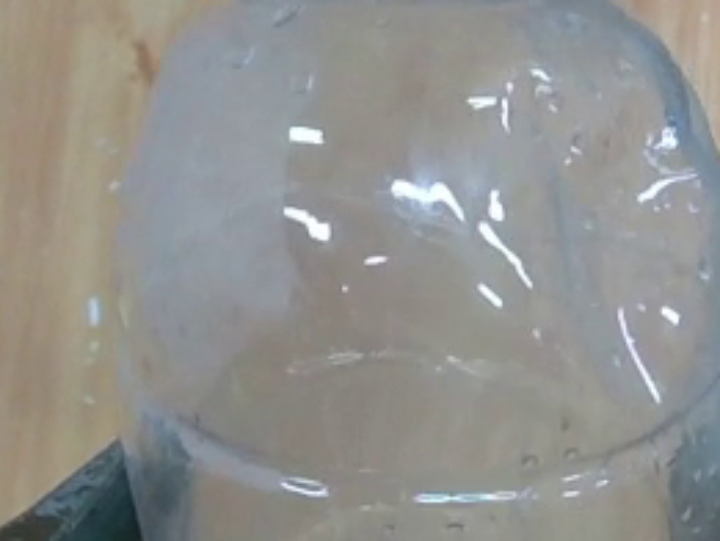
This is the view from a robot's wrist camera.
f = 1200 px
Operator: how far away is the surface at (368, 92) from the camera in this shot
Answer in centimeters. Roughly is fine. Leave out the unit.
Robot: 9
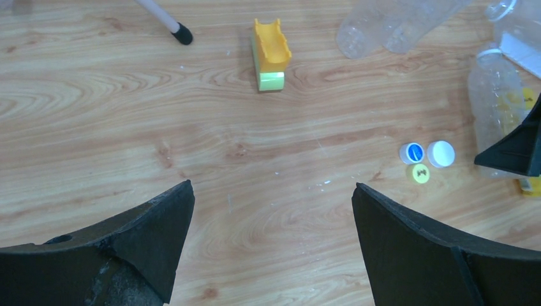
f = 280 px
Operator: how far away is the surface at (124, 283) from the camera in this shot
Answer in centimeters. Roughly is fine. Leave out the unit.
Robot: 8
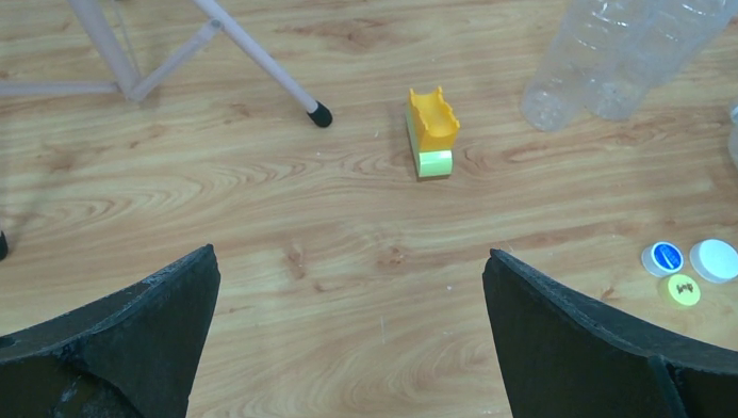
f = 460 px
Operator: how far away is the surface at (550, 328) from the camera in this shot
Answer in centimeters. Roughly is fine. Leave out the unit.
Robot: 10
